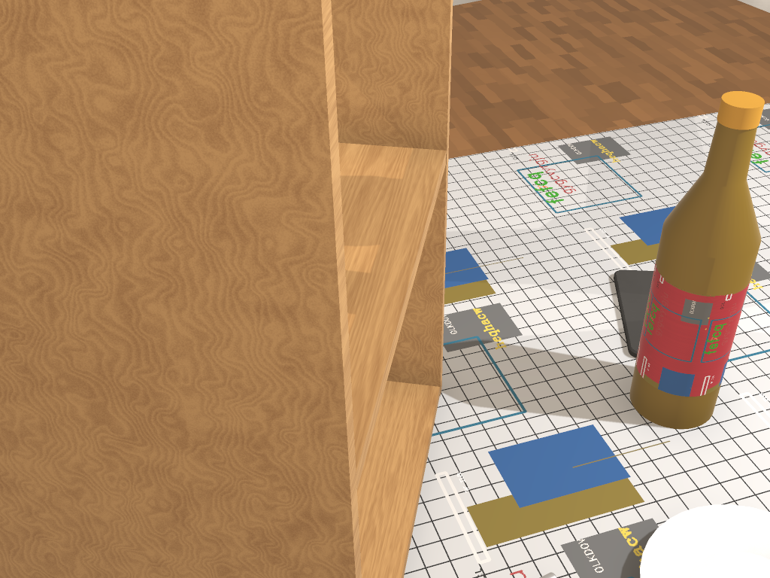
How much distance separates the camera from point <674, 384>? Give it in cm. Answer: 77.3 centimeters.
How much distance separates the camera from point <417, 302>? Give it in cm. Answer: 78.0 centimeters.
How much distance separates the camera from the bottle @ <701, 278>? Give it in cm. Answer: 70.6 centimeters.
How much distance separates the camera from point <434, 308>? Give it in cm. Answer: 78.1 centimeters.
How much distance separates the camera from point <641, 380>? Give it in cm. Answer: 80.2 centimeters.
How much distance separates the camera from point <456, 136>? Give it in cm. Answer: 313.6 centimeters.
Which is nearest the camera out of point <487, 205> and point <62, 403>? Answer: Point <62, 403>.
